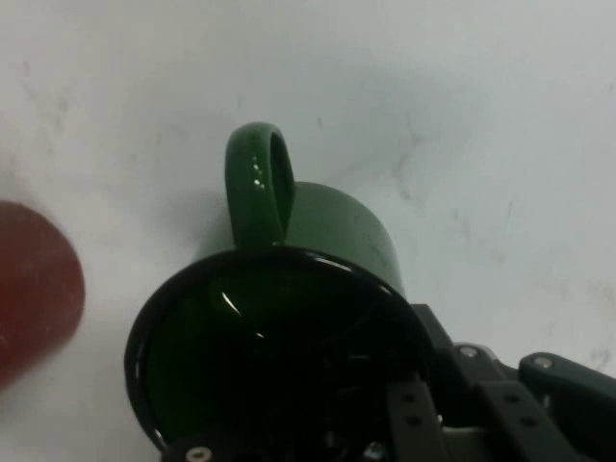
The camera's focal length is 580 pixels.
* **red round cup pixel:** (34, 289)
